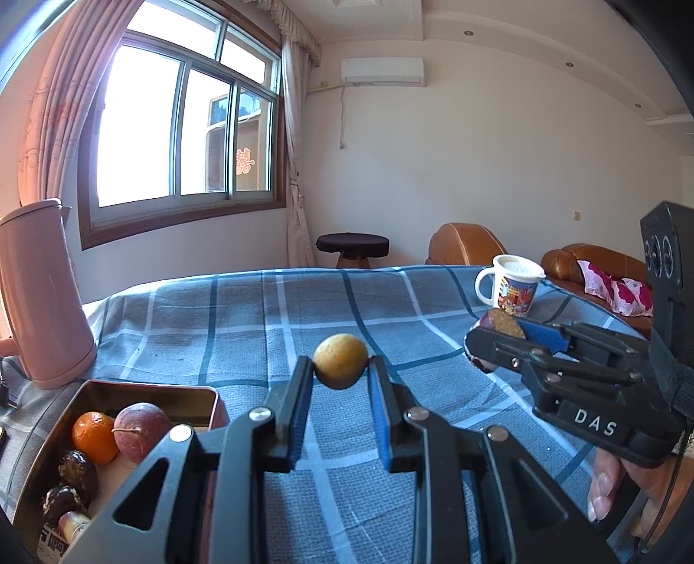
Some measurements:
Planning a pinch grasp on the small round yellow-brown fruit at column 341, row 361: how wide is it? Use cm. 2.4
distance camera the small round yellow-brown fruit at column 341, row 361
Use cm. 11.3
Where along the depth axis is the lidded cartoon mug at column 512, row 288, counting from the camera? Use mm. 370
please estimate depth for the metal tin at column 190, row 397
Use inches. 7.0
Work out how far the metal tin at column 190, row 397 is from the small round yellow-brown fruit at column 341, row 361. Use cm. 14.6
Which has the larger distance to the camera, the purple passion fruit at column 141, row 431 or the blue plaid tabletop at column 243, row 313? blue plaid tabletop
